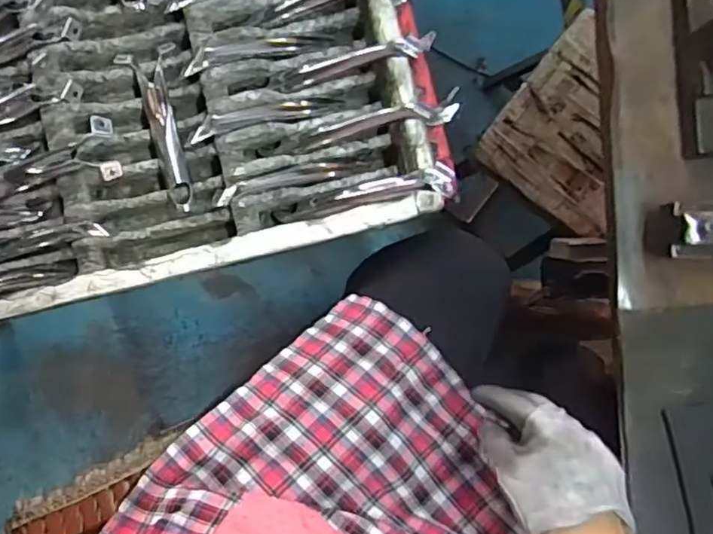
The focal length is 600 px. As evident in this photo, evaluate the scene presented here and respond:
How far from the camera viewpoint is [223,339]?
1170 millimetres

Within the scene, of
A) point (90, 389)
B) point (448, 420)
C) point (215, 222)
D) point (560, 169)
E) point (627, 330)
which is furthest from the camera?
point (90, 389)

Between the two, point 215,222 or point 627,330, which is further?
point 215,222

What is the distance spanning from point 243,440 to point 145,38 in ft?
1.384

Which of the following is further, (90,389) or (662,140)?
(90,389)

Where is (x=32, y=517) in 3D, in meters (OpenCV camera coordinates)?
(-0.315, 0.244, 0.538)

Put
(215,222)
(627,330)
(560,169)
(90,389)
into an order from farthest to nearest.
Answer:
(90,389), (560,169), (215,222), (627,330)

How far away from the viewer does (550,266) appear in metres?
0.810

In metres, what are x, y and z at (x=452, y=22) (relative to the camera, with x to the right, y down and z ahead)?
(0.179, -0.492, 1.271)

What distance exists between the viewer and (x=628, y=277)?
19.74 inches

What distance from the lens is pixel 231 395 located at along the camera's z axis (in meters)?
0.521

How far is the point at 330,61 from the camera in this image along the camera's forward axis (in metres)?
0.616

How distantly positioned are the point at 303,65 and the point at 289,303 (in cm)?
63.5

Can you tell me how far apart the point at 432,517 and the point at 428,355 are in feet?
0.441

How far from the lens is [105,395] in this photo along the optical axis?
1130mm

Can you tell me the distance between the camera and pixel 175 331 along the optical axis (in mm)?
1154

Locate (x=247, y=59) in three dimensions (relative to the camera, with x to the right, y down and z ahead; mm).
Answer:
(-112, -207, 592)

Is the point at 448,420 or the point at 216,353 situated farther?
the point at 216,353

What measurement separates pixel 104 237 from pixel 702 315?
1.679ft

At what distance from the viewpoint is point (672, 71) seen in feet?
1.662

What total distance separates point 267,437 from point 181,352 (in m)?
0.709

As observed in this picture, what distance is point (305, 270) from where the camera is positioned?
1.191 m

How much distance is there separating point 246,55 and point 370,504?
0.430 meters
